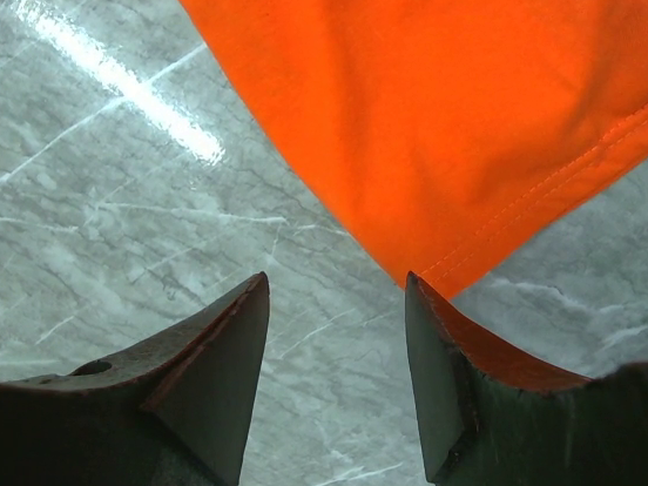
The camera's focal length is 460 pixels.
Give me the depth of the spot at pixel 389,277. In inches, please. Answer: The spot at pixel 389,277 sits about 8.8 in away.
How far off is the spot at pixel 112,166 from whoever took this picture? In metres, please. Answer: Estimated at 0.224 m.
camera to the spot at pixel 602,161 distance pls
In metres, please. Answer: It's 0.187 m away.
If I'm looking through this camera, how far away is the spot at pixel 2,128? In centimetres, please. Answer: 22.5 cm from the camera.
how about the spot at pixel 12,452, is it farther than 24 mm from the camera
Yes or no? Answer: yes
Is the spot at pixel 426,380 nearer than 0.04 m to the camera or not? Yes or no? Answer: no
